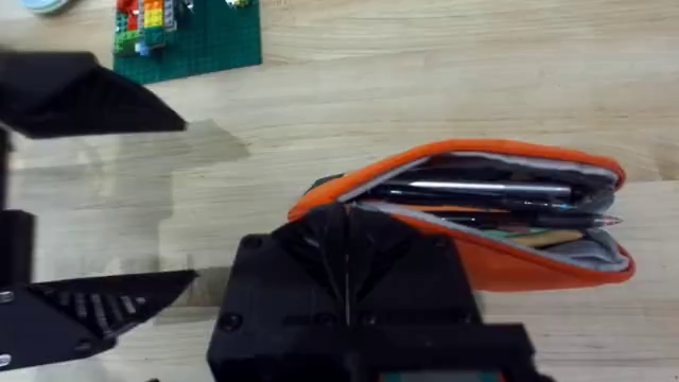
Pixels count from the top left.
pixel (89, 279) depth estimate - 21.8 centimeters
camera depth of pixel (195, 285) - 34.0 centimeters
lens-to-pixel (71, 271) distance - 36.0 centimeters
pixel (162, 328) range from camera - 33.5 centimeters
